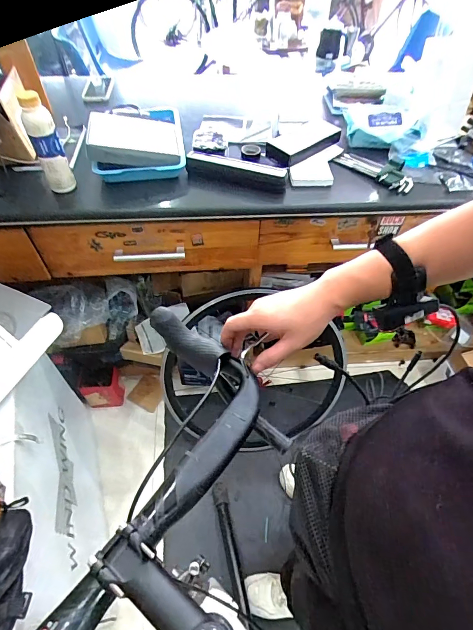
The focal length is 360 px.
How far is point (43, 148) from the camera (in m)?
0.772
